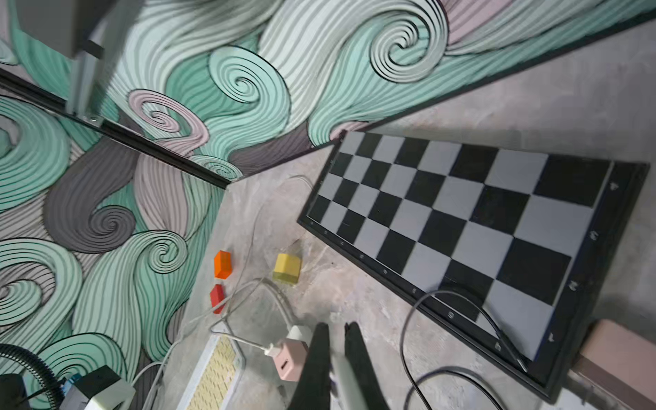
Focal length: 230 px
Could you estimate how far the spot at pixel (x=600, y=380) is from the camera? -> 16 centimeters
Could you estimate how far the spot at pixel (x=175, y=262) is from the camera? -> 74 centimeters
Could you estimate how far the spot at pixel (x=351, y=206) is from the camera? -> 35 centimeters
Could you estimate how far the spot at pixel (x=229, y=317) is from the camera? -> 52 centimeters
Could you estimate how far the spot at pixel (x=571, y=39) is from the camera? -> 27 centimeters
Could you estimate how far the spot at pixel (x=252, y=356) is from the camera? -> 43 centimeters
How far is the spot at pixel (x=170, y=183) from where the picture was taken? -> 76 centimeters
